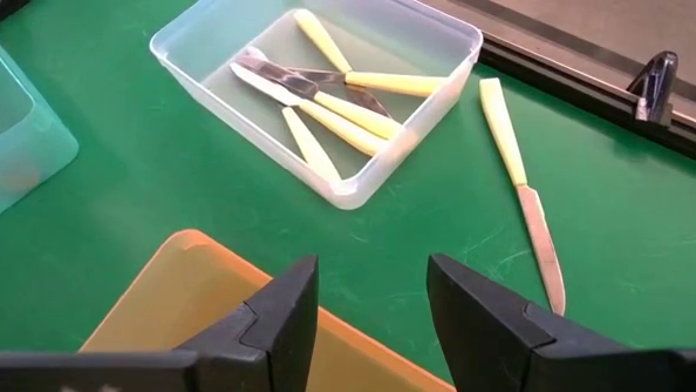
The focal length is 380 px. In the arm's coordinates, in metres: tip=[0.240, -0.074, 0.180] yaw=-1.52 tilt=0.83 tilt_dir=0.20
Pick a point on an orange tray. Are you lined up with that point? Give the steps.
Orange tray: pixel (369, 386)
Going straight down, the gripper lands at: (402, 351)
Offset right in the picture ≈ -0.024 m
Offset up in the picture ≈ -0.024 m
Picture right, in the arm's axes = (cos(yaw), sin(yaw)) = (cos(-1.52), sin(-1.52)) = (0.051, -0.999)
Picture up, in the arm's axes = (-sin(yaw), cos(yaw)) = (0.999, 0.051)
Move = offset right × picture right + offset up × picture up = -0.024 × (0.051, -0.999) + (-0.024) × (0.999, 0.051) = (-0.025, 0.023) m
Goal = tip + move = (0.240, -0.074) + (-0.025, 0.023) = (0.215, -0.051) m
Distance to move = √((-0.025)² + 0.023²) = 0.034 m
Lined up (within 0.02 m)? 0.034 ≥ 0.02, so no
